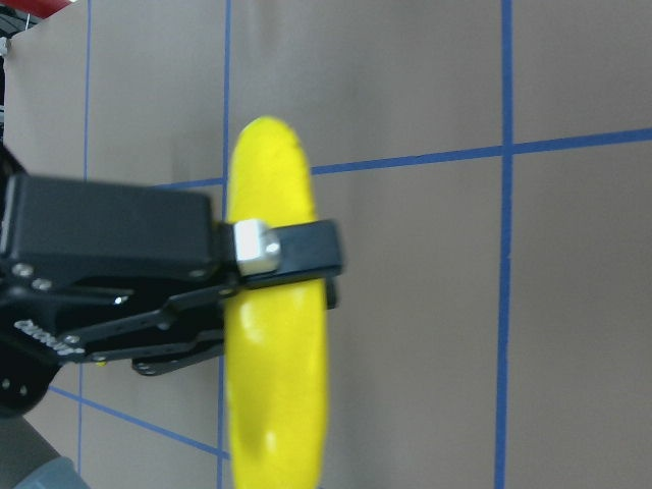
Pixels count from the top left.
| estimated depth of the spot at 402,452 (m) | 0.518 |
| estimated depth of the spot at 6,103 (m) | 1.152 |
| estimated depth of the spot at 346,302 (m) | 0.564 |
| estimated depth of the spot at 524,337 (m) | 0.446 |
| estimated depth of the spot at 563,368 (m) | 0.426 |
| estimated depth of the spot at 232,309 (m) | 0.204 |
